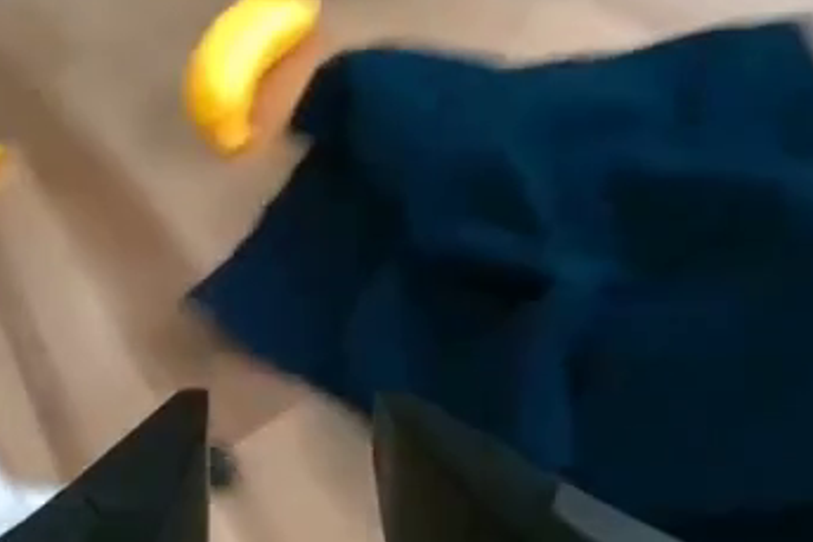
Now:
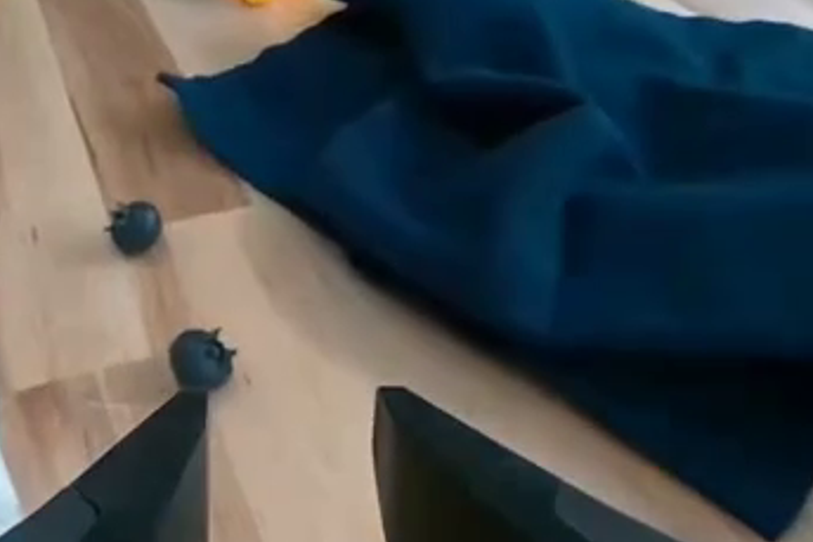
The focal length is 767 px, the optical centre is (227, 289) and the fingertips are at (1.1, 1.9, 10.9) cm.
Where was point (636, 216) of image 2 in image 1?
[631, 368]
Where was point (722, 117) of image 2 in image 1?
[690, 203]
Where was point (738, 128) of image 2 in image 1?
[707, 214]
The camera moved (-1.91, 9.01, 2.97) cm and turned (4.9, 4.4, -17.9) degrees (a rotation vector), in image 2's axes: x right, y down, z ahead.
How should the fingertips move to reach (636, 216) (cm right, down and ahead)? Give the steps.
Same point in image 1: (631, 368)
Lens distortion: small
Corrected for the turn = (631, 368) rotated by (-4.9, -4.4, 17.9) degrees = (514, 540)
Parallax in y = 540 − 216 = 324 px
Pixels from centre = 540 − 289 = 251 px
Depth = (focal length × move down − pixels from centre × move ahead) ÷ parallax = (767 × 9.01 − 251 × 2.97) ÷ 324 = (6910.67 − 745.47) ÷ 324 = 6165.2 ÷ 324 = 19.0 cm
Right of the camera = (x − centre x) × depth ÷ focal length = (636 − 227) × 19.0 ÷ 767 = 10.1 cm
Down from the camera = (y − centre y) × depth ÷ focal length = (216 − 289) × 19.0 ÷ 767 = -1.8 cm
From the fingertips = (right, down, depth) − fingertips = (10.1, -1.8, 19.0) − (1.1, 1.9, 10.9) = (9.0, -3.7, 8.1) cm
Between the fingers? no
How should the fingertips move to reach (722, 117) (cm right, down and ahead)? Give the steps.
Same point in image 1: (690, 203)
Lens distortion: small
Corrected for the turn = (690, 203) rotated by (-4.9, -4.4, 17.9) degrees = (608, 402)
Parallax in y = 402 − 117 = 285 px
Pixels from centre = 402 − 289 = 113 px
Depth = (focal length × move down − pixels from centre × move ahead) ÷ parallax = (767 × 9.01 − 113 × 2.97) ÷ 285 = (6910.67 − 335.61) ÷ 285 = 6575.06 ÷ 285 = 23.1 cm
Right of the camera ≈ 15.1 cm
Down from the camera ≈ -5.2 cm
From the fingertips = (right, down, depth) − fingertips = (15.1, -5.2, 23.1) − (1.1, 1.9, 10.9) = (14.0, -7.1, 12.2) cm
Between the fingers? no
